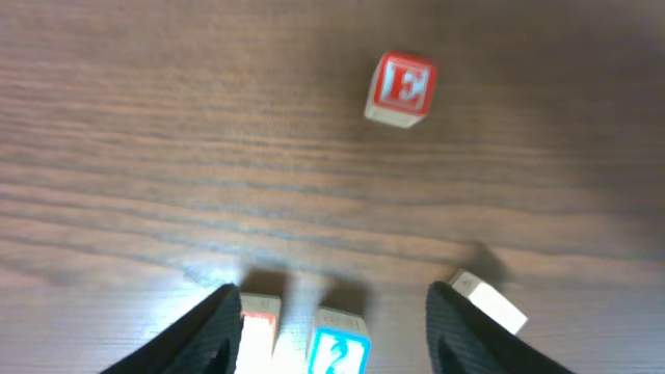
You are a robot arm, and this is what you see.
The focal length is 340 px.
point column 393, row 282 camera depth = 0.208 m
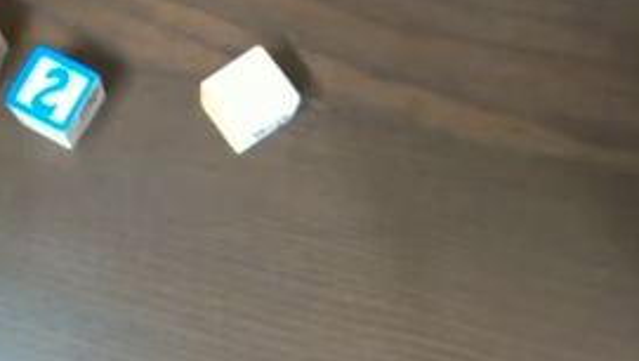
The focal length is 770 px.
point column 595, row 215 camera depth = 0.363 m
